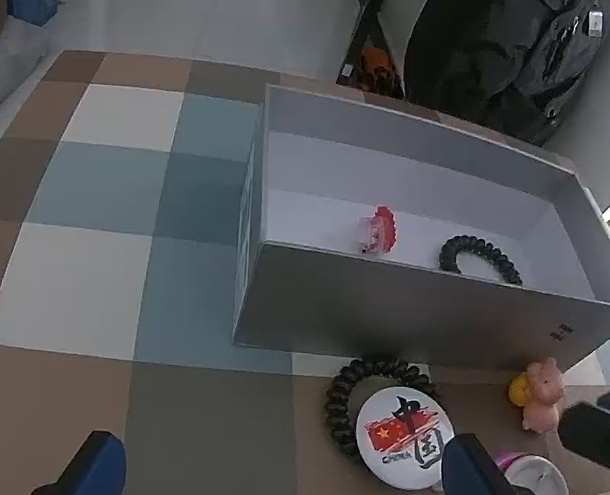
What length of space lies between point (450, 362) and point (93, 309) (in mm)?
158

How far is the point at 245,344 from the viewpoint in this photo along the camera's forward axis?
179 millimetres

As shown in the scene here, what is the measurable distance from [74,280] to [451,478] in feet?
0.525

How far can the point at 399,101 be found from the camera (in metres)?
0.351

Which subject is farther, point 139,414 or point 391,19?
point 391,19

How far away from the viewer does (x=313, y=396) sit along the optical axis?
17.5 cm

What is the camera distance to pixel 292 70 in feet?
3.881

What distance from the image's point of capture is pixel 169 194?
0.731ft

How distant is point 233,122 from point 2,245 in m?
0.152

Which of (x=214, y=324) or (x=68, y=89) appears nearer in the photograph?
(x=214, y=324)

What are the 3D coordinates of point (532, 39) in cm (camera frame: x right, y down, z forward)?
(25.3, -24.3, 44.1)

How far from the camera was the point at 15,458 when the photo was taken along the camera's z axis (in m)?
0.125

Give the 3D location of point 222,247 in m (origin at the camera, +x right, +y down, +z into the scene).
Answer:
(-0.038, 0.000, 0.210)

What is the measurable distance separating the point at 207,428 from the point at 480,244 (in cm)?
17.9

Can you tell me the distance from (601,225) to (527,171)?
0.051 meters

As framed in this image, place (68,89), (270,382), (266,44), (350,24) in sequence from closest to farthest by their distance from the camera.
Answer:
(270,382), (68,89), (266,44), (350,24)

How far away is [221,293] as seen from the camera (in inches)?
7.64

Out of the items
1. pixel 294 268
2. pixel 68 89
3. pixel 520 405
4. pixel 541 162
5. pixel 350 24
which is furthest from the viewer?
pixel 350 24

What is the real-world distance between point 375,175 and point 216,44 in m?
1.121

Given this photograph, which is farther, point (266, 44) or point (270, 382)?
point (266, 44)

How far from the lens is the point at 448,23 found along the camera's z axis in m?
0.540

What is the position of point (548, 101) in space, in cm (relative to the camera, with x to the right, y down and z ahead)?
(28.1, -17.9, 46.9)

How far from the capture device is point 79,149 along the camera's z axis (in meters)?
0.227
